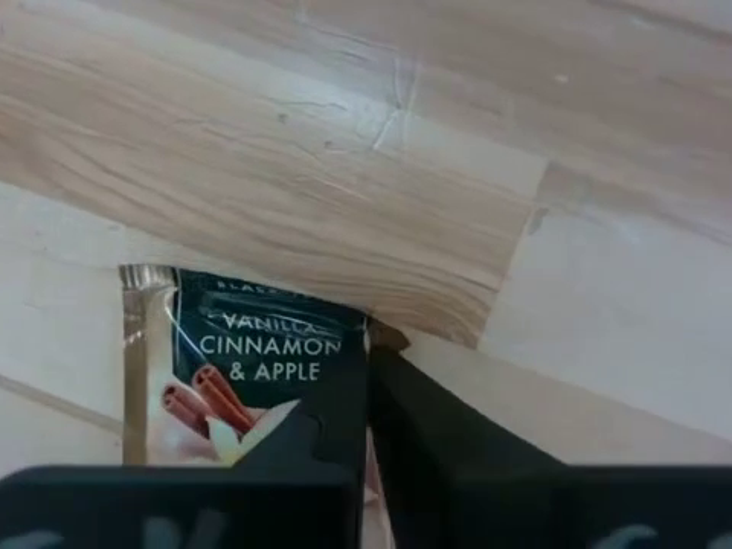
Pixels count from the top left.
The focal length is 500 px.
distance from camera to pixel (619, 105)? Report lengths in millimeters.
100 mm.
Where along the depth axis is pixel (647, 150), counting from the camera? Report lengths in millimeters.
101 mm.
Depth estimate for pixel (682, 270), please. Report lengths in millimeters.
104 mm.
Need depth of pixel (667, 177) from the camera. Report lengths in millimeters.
102 mm.
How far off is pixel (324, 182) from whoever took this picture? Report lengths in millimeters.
98 mm.
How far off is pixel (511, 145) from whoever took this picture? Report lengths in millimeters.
100 mm.
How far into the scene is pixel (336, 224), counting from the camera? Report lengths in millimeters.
99 mm.
